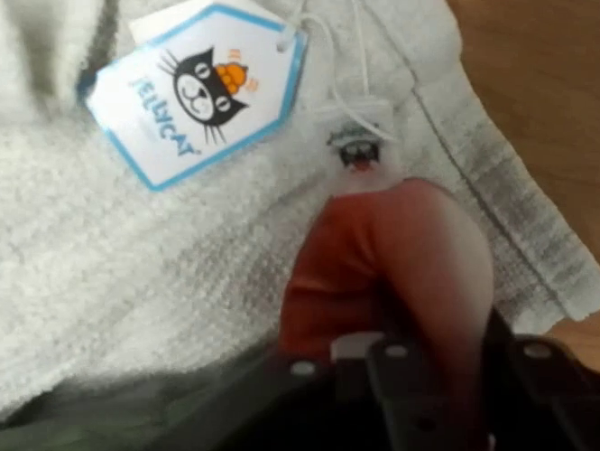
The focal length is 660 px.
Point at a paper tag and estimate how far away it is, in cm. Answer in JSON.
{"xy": [192, 97], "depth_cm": 16.3}
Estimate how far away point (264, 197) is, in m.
0.18
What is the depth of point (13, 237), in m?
0.16
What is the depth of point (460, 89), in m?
0.19
